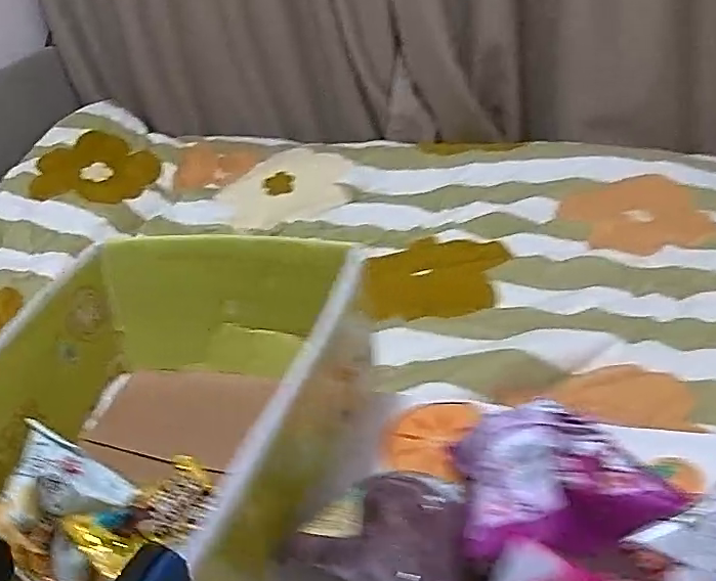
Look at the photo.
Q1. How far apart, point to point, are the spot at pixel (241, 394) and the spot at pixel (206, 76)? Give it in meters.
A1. 1.291 meters.

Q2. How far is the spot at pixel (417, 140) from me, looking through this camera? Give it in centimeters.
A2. 142.5 centimeters.

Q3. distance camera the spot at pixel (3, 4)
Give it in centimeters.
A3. 136.0 centimeters.

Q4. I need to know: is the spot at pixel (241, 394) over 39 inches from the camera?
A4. No.

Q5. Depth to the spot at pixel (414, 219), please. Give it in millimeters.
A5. 1104 millimeters.

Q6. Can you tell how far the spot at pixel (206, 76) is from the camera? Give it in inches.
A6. 61.7 inches.

